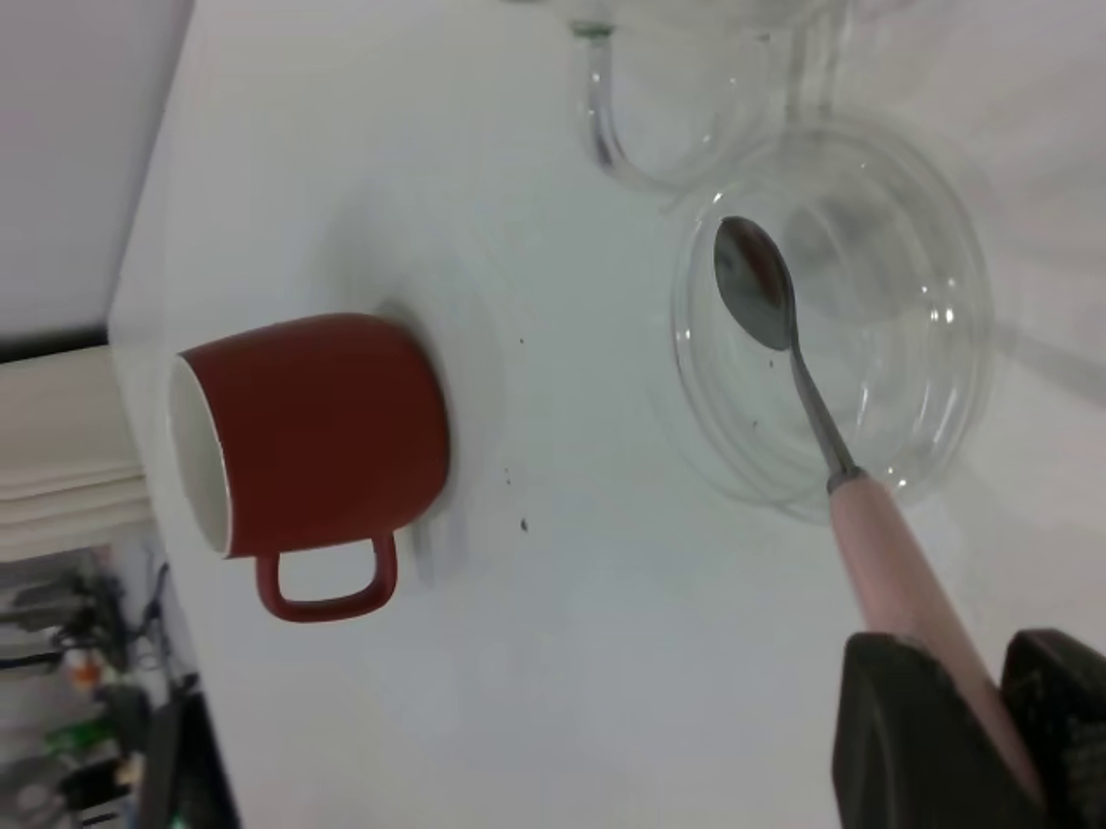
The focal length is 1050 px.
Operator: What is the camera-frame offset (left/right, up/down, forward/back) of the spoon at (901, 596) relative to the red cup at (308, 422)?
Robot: 128 mm right; 22 mm down; 244 mm back
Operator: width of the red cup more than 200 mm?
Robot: no
